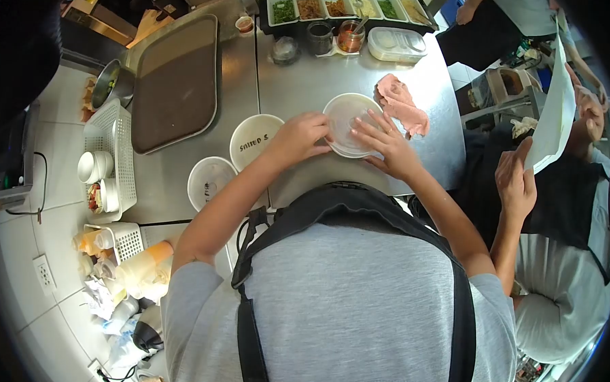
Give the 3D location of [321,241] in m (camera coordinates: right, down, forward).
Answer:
(0.016, 0.048, 0.198)

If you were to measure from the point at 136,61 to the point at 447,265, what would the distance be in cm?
102.1

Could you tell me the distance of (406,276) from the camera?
15.5cm

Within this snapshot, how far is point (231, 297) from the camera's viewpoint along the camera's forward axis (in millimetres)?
176

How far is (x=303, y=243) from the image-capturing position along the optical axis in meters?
0.194

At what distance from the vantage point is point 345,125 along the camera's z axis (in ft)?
1.318

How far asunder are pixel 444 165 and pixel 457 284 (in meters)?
0.439

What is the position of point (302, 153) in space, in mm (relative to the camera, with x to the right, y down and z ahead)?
(-4, -65, 358)

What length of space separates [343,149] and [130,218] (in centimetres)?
66.9

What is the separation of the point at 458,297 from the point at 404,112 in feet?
1.433

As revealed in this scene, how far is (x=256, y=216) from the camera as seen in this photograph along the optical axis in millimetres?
219

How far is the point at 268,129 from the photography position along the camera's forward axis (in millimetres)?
420

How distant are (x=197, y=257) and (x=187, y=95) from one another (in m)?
0.479

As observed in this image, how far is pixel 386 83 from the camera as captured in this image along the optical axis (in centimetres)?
46.6

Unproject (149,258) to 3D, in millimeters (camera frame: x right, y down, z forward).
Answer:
(-434, 179, 440)

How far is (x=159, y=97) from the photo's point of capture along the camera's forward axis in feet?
1.637

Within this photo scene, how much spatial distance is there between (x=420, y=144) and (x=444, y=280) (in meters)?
0.428

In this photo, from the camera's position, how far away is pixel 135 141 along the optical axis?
0.519 m
